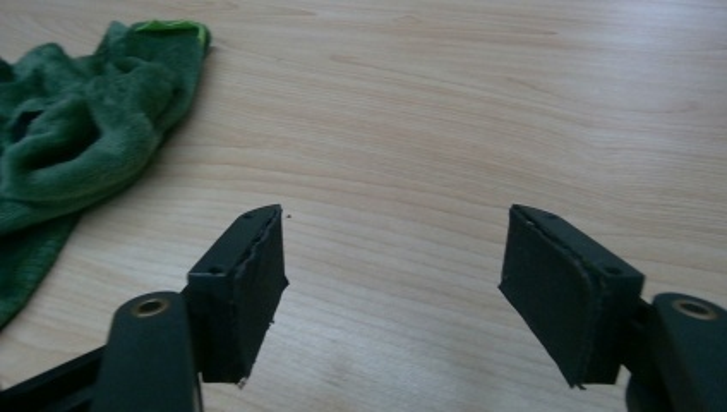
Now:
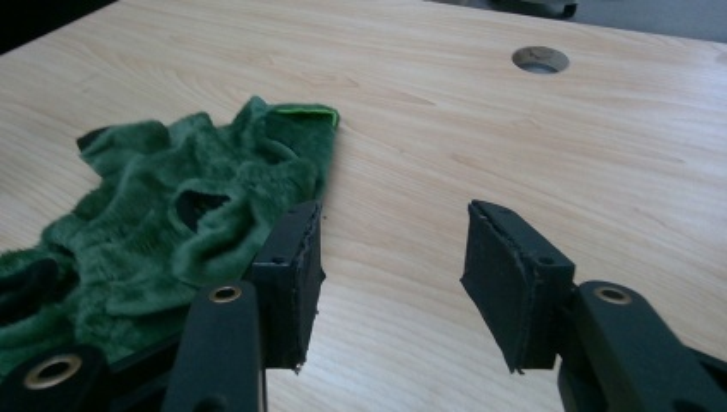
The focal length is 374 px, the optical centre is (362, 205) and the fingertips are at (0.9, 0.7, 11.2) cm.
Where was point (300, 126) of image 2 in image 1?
[159, 40]
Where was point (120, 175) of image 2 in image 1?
out of view
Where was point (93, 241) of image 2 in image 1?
out of view
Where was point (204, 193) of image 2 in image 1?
[40, 110]
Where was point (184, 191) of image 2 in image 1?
[20, 115]
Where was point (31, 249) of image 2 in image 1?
out of view
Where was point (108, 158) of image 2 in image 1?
out of view
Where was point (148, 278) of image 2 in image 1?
out of view
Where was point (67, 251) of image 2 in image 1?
out of view
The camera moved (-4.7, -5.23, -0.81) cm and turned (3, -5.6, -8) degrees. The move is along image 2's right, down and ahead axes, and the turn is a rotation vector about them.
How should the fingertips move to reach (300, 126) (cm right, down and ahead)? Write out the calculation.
Match in image 1: (159, 40)
Lens distortion: small
Corrected for the turn = (159, 40) rotated by (-3, 5.6, 8) degrees = (229, 47)
Parallax in y = 47 - 126 = -79 px
Pixels from centre = 47 - 205 = -158 px
Depth = (focal length * move down - pixels from centre * move ahead) / parallax = (374 * (-5.23) - (-158) * (-0.81)) / (-79) = (-1956.02 - 127.98) / (-79) = -2084 / (-79) = 26.4 cm
Right of the camera = (x - centre x) * depth / focal length = (300 - 362) * 26.4 / 374 = -4.4 cm
Down from the camera = (y - centre y) * depth / focal length = (126 - 205) * 26.4 / 374 = -5.6 cm
Offset = (right, down, depth) - fingertips = (-4.4, -5.6, 26.4) - (0.9, 0.7, 11.2) = (-5.3, -6.3, 15.2) cm
Between the fingers? no
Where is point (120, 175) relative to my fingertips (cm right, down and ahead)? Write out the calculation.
Match in image 1: out of view, so can't triangulate
Depth by eye ~ 24.2 cm
Right of the camera = (x - centre x) * depth / focal length = (120 - 362) * 24.2 / 374 = -15.7 cm
Down from the camera = (y - centre y) * depth / focal length = (175 - 205) * 24.2 / 374 = -1.9 cm
Offset = (right, down, depth) - fingertips = (-15.7, -1.9, 24.2) - (0.9, 0.7, 11.2) = (-16.6, -2.6, 13.0) cm
Between the fingers? no
